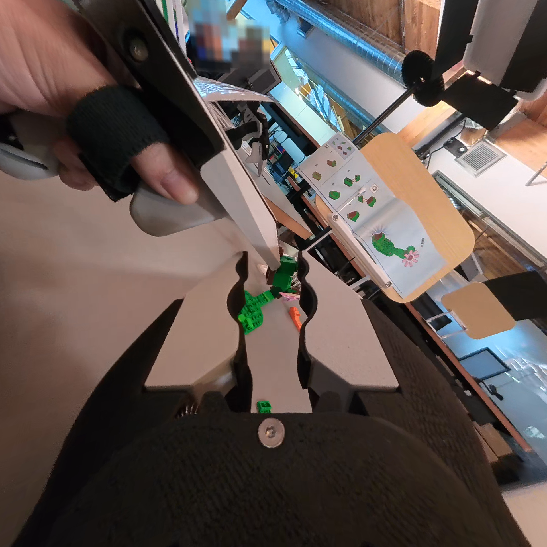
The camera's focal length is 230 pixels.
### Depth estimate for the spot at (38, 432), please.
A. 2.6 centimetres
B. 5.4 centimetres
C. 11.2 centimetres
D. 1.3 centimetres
C

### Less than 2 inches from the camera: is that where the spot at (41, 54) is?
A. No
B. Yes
A

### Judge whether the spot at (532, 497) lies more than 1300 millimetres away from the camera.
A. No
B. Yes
B

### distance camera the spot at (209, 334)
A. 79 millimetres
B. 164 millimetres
A

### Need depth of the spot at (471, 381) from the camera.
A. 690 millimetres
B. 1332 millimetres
B

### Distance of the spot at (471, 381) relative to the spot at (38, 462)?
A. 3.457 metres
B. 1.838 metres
B

